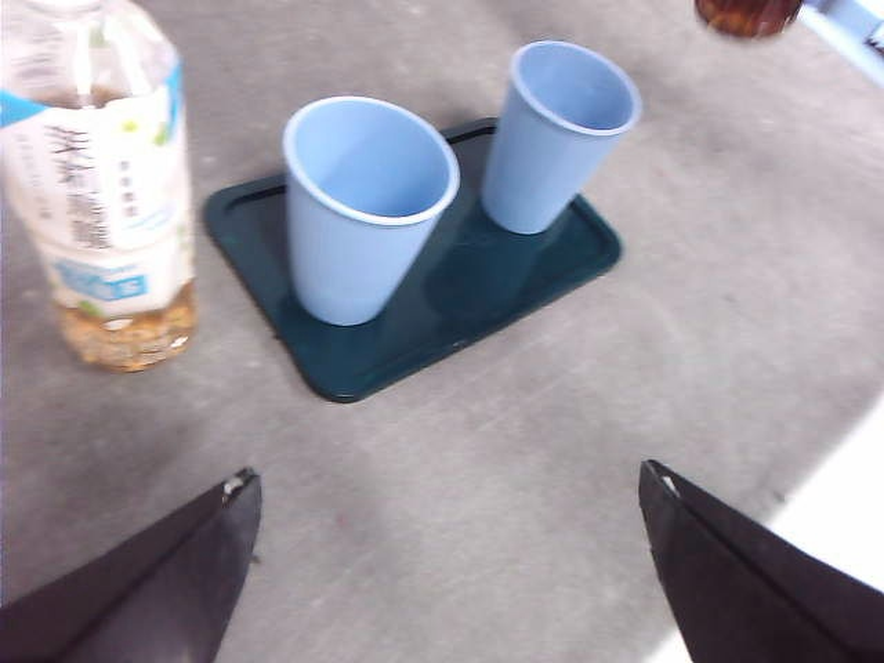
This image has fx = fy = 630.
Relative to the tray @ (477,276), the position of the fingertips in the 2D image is lower.
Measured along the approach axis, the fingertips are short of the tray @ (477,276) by 31 cm.
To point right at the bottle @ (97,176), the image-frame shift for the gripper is up.
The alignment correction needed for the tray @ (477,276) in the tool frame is 2 cm right and 4 cm down.
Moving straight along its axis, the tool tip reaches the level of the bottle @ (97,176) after 12 cm.
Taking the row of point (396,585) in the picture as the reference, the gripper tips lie above it.
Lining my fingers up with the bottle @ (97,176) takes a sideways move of 12 cm left.
